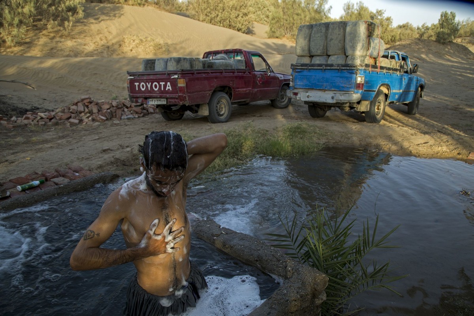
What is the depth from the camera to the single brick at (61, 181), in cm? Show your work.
Edges: (50, 179), (70, 180)
Physical size parallel to the image plane ≈ 29.6 cm
Size in the image = √((70 - 50)² + (180 - 179)²) = 20 px
Focal length ≈ 350 px
Depth = focal length · physical size / size in the image = 350 · 29.6 / 20 = 518.0 cm
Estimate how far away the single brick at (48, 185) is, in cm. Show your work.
Edges: (39, 187), (54, 182)
Physical size parallel to the image plane ≈ 22.2 cm
Size in the image = √((54 - 39)² + (187 - 182)²) = 16 px
Depth = focal length · physical size / size in the image = 350 · 22.2 / 16 = 485.6 cm
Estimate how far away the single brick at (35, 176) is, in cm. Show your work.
Edges: (25, 177), (44, 176)
Physical size parallel to the image plane ≈ 30.0 cm
Size in the image = √((44 - 25)² + (177 - 176)²) = 19 px
Depth = focal length · physical size / size in the image = 350 · 30.0 / 19 = 552.6 cm
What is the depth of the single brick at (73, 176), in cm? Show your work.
Edges: (63, 177), (81, 175)
Physical size parallel to the image plane ≈ 28.4 cm
Size in the image = √((81 - 63)² + (177 - 175)²) = 18 px
Depth = focal length · physical size / size in the image = 350 · 28.4 / 18 = 552.2 cm
